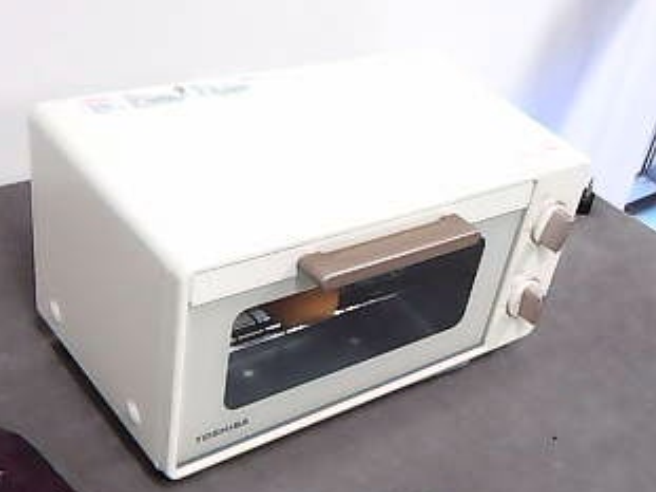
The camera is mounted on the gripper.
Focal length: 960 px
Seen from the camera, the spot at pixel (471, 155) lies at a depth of 68 cm.
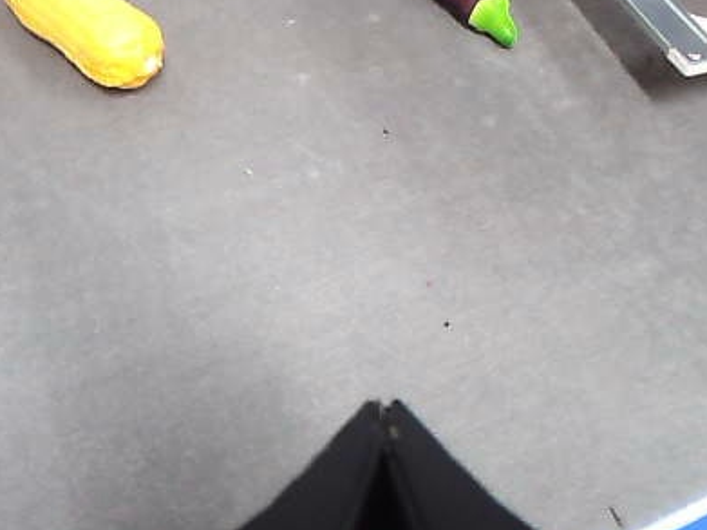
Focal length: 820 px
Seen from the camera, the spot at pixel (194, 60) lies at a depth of 51 cm.
